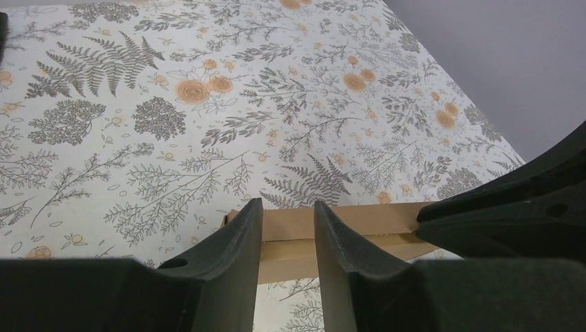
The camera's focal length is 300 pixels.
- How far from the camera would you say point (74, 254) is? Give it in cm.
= 26
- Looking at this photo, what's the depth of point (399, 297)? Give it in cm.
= 4
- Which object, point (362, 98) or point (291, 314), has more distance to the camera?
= point (362, 98)
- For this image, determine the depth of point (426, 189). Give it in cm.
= 44
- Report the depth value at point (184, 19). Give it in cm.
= 44
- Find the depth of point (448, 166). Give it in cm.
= 48
